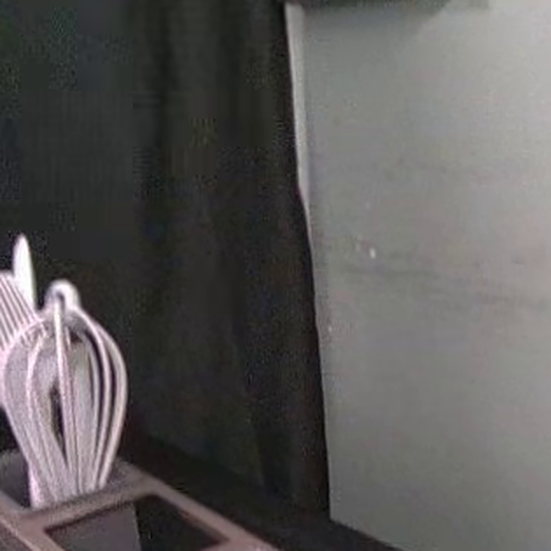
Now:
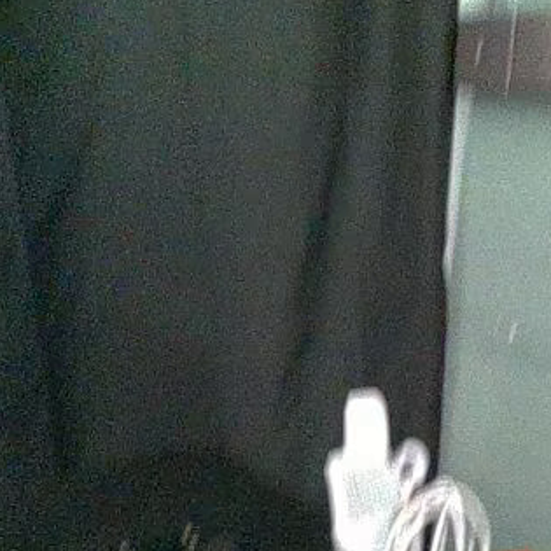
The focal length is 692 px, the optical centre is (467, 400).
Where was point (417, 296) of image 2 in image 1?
[273, 226]
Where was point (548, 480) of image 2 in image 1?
[426, 401]
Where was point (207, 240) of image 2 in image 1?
[26, 178]
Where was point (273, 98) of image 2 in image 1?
[76, 20]
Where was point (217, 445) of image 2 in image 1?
hidden
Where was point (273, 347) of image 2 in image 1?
[124, 290]
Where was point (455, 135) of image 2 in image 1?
[292, 52]
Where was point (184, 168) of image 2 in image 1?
out of view
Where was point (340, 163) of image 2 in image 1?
[167, 89]
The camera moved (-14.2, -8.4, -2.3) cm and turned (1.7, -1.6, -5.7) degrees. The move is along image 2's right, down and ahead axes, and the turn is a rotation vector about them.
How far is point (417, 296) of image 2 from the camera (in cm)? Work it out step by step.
In image 1: (273, 226)
Lens distortion: small
Without the rotation = (273, 226) rotated by (-1.7, 1.6, 5.7) degrees = (312, 232)
Disparity in x = 312 − 417 = -105 px
Pixels from centre = 312 − 467 = -155 px
Depth = (focal length × move right − pixels from centre × move ahead) / disparity = (692 × (-14.2) − (-155) × (-2.3)) / (-105) = (-9826.4 − 356.5) / (-105) = -10182.9 / (-105) = 97.0 cm
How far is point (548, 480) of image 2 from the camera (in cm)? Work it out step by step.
In image 1: (426, 401)
Lens distortion: small
Without the rotation = (426, 401) rotated by (-1.7, 1.6, 5.7) degrees = (444, 418)
Disparity in x = 444 − 548 = -104 px
Pixels from centre = 444 − 467 = -23 px
Depth = (focal length × move right − pixels from centre × move ahead) / disparity = (692 × (-14.2) − (-23) × (-2.3)) / (-104) = (-9826.4 − 52.9) / (-104) = -9879.3 / (-104) = 95.0 cm
